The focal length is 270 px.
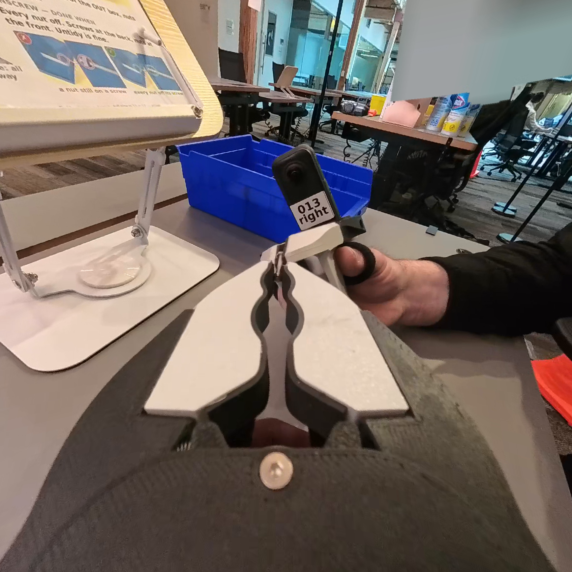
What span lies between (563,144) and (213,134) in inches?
240.17

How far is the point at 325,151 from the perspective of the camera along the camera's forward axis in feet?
13.400

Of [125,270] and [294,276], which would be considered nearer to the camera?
[294,276]

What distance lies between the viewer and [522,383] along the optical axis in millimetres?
294

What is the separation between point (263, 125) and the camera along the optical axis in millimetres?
4729

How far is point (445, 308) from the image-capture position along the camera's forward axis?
0.303m

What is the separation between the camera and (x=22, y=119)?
149 millimetres

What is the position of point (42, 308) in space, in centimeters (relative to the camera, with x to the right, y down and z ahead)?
(-24.5, 2.3, 25.7)

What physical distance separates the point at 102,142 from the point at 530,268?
16.89 inches

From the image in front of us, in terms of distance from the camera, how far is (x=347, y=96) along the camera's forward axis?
4.625 m

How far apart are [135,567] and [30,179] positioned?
2.843 metres

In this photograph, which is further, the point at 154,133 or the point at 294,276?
the point at 154,133

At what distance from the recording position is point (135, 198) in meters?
0.482

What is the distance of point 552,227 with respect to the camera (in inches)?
121.39

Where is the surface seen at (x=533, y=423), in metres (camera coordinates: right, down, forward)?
(0.230, 0.129, 0.257)

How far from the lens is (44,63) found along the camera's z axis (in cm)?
18.4

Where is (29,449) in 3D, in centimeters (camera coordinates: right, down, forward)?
(-17.4, 11.0, 17.3)

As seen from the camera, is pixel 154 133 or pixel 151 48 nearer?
pixel 154 133

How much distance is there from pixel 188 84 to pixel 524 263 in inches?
16.09

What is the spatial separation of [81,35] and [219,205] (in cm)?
25.6

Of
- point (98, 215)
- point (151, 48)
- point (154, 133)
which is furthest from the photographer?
point (98, 215)

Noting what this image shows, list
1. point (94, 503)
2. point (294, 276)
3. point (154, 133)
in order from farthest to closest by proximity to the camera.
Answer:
point (154, 133) > point (294, 276) > point (94, 503)
